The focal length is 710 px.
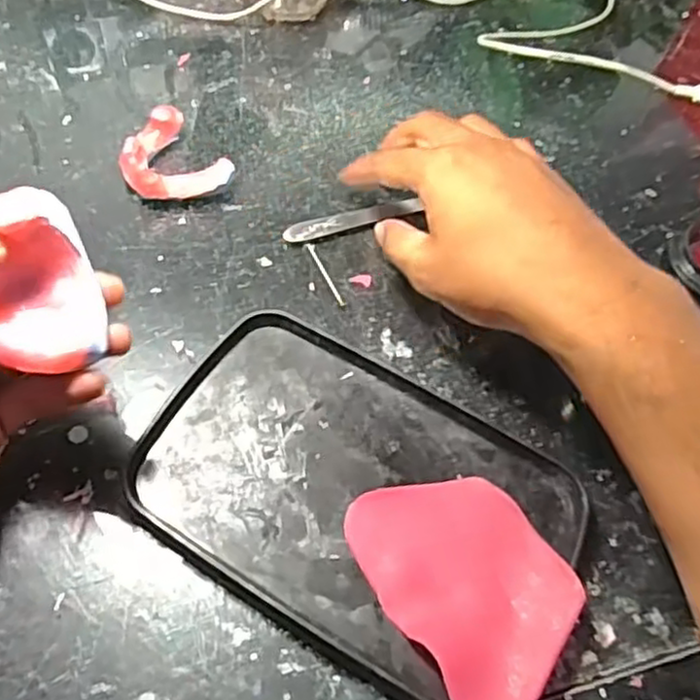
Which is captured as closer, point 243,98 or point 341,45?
point 243,98

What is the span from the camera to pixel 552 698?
282 mm

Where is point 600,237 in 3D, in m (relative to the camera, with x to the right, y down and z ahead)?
(0.100, -0.046, 0.294)

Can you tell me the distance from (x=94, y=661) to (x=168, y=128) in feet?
0.929

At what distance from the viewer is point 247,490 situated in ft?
1.008

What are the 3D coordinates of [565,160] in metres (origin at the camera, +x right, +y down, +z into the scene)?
(0.133, -0.119, 0.455)

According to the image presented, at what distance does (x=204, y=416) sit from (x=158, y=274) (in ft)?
0.293

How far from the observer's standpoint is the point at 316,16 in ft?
1.659

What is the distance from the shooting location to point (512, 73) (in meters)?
0.497

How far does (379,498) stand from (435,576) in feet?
0.127

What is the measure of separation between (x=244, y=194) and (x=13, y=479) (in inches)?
7.83

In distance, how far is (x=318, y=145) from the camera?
435 millimetres

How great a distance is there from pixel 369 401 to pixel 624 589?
132 mm

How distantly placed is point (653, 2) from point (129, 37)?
402mm

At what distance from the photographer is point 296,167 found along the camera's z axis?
0.422 m

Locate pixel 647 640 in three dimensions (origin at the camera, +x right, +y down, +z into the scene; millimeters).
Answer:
(119, 117, 301)

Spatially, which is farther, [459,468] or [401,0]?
[401,0]

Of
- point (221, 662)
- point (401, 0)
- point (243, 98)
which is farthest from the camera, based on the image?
point (401, 0)

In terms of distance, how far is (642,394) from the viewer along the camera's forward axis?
0.886ft

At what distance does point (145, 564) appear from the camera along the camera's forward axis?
28.5 centimetres

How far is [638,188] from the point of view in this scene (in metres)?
0.446

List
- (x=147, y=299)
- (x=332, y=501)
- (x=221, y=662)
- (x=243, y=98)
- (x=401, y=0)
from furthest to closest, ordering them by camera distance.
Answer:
(x=401, y=0), (x=243, y=98), (x=147, y=299), (x=332, y=501), (x=221, y=662)
